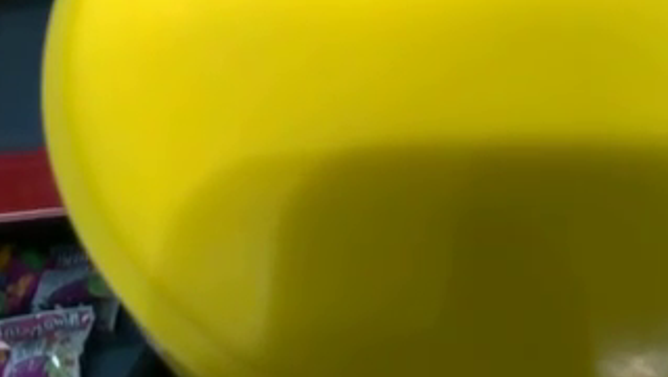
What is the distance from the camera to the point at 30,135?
391 millimetres

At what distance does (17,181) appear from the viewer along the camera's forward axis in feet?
1.260

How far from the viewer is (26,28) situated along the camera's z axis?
46.8 cm

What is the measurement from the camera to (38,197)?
0.385 meters
